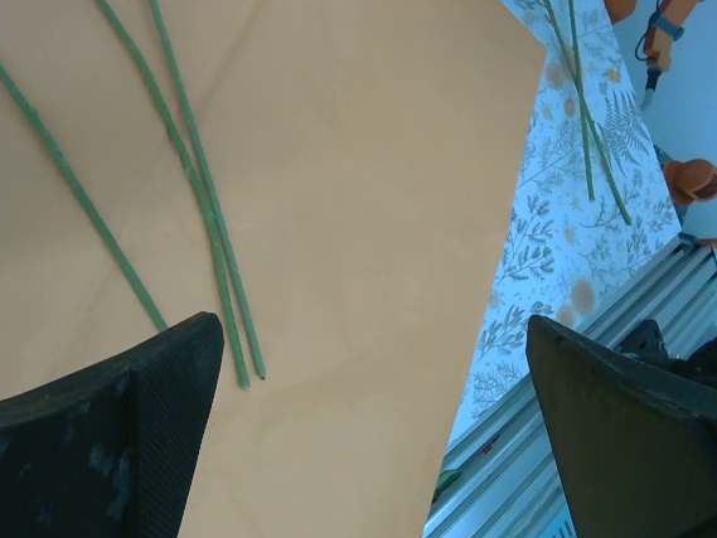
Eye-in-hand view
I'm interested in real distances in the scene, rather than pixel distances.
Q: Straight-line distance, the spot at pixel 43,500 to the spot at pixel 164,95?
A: approx. 0.283 m
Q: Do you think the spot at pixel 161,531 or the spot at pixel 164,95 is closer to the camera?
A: the spot at pixel 161,531
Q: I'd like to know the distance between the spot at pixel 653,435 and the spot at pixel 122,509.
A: approx. 0.096 m
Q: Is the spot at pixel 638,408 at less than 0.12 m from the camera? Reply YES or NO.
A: YES
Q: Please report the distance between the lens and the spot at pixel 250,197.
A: approx. 0.328 m
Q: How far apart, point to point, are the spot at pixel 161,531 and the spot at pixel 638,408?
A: approx. 0.102 m
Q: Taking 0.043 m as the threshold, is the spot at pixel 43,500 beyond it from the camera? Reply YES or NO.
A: YES
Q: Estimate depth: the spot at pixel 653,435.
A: approx. 0.079 m
